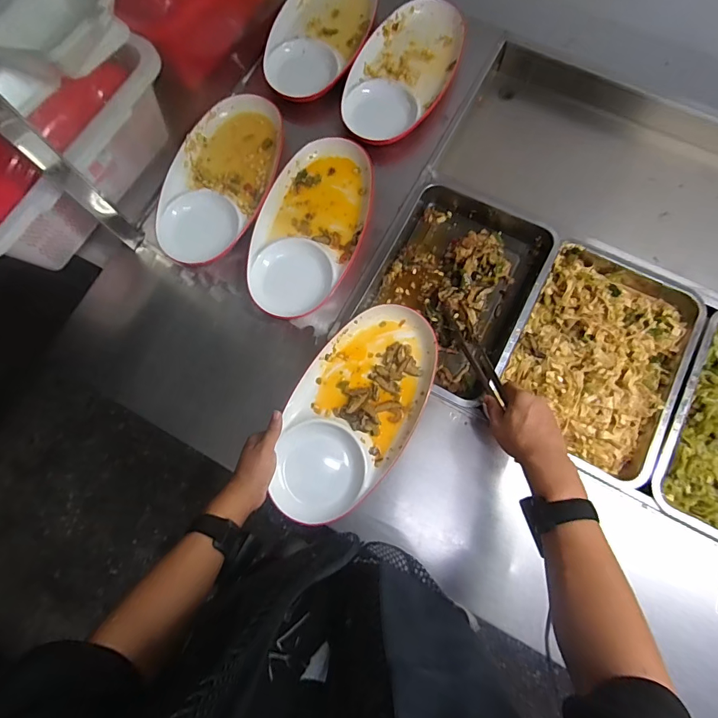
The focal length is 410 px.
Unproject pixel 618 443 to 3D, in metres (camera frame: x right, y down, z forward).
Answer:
(0.398, 0.129, 0.629)

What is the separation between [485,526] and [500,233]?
0.529m

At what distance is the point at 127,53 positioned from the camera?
2.097ft

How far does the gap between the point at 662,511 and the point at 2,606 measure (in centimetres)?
171.7

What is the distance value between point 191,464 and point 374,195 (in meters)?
1.084

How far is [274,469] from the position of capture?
1.861 ft

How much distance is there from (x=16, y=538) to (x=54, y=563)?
0.508 ft

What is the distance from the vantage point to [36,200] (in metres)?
0.583

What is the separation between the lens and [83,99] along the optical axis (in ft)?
2.030

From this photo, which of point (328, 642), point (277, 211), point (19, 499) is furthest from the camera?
point (19, 499)

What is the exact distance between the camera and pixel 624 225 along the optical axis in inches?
32.52

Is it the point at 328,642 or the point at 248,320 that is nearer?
the point at 328,642

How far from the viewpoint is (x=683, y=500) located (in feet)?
2.023

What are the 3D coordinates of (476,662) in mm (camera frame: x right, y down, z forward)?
(109, 279, 378)

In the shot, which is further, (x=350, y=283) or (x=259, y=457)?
(x=350, y=283)

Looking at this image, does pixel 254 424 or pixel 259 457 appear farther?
pixel 254 424

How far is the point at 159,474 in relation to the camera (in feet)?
4.479

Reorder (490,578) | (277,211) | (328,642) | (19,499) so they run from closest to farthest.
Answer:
(328,642) < (490,578) < (277,211) < (19,499)

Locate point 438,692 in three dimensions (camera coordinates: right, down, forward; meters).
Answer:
(0.057, 0.239, 0.293)

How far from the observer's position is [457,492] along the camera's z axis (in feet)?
2.110

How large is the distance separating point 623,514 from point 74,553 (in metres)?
1.505

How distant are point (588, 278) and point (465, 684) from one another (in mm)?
624

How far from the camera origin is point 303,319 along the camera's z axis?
2.245 ft
